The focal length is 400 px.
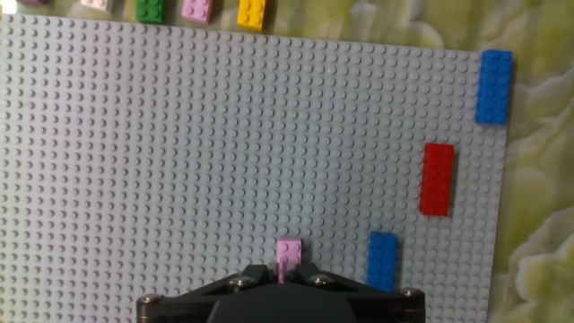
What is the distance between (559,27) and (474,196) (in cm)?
12.7

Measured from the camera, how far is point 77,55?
10.48 inches

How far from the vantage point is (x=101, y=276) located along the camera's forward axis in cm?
27.4

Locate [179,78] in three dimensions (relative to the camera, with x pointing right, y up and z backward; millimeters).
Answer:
(-73, 52, -268)

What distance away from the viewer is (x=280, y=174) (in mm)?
272

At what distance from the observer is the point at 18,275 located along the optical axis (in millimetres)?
273

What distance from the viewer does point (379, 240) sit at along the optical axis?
0.27 meters

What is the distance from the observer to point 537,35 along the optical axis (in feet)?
0.89

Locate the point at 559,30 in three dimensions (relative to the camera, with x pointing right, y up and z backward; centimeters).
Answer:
(18.1, 8.5, -27.3)

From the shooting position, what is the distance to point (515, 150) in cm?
27.6

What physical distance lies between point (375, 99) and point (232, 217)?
124mm

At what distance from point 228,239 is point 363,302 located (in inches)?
6.17

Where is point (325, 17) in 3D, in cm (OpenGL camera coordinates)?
(2.3, 9.3, -26.9)

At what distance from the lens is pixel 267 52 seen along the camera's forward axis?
10.56 inches

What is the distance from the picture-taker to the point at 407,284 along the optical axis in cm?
27.8

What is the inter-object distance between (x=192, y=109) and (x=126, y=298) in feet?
0.44

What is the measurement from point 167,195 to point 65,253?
0.261 feet

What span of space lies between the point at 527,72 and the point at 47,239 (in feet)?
1.12
